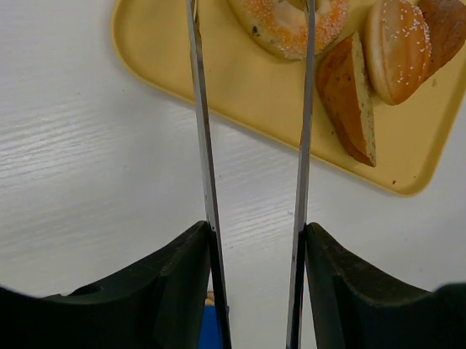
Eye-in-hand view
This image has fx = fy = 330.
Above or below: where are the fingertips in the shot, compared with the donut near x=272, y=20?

The fingertips appear below the donut near x=272, y=20 in the shot.

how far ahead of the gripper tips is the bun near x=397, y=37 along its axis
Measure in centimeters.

The bun near x=397, y=37 is 16 centimeters ahead.

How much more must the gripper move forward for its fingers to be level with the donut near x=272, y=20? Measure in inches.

About 6 inches.

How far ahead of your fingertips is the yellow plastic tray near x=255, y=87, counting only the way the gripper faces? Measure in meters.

Roughly 0.14 meters.

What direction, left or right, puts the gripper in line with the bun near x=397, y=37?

Right!

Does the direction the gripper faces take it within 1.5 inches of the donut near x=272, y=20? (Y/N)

Y

